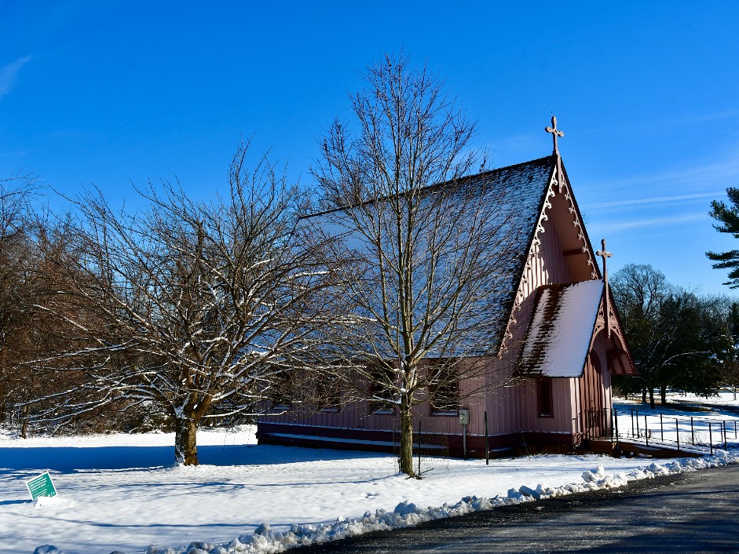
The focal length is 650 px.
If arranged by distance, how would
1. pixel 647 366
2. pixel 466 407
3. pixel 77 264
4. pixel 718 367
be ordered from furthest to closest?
pixel 718 367
pixel 647 366
pixel 466 407
pixel 77 264

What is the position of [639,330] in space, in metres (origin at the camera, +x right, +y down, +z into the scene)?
(18.69, 3.72, 45.00)

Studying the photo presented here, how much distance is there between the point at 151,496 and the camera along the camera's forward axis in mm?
11131

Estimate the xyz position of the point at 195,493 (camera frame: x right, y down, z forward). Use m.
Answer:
(-3.09, 3.83, 11.47)

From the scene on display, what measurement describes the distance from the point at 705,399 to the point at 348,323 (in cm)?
4831

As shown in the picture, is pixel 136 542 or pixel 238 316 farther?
pixel 238 316

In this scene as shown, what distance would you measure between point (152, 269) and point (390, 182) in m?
5.82

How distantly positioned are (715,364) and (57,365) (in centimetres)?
4571

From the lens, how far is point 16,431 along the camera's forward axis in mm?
29159

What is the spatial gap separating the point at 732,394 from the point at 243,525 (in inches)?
2690

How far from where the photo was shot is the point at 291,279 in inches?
604

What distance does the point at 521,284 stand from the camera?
1978 cm

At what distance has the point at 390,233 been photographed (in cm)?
1410

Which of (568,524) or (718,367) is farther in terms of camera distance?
(718,367)

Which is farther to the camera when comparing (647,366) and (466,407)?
(647,366)

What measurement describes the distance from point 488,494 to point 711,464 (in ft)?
27.3

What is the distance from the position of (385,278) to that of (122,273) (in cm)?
599

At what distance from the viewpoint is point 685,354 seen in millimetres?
41480

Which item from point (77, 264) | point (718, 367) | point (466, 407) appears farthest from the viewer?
point (718, 367)

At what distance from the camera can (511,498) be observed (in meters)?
11.2

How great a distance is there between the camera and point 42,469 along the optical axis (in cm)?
1574

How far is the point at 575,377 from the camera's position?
1755 centimetres

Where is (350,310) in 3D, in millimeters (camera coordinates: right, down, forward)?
(-442, 780, 15161)
